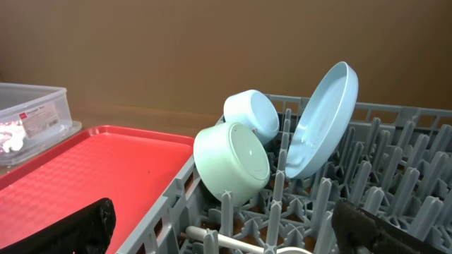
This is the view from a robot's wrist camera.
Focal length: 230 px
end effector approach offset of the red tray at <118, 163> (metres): 0.302
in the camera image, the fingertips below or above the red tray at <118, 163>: below
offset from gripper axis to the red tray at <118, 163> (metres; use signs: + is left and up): 0.208, -0.179
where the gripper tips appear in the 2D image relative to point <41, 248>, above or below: above
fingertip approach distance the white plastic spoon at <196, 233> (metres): 0.123
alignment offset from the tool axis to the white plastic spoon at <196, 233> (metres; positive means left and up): 0.033, -0.158
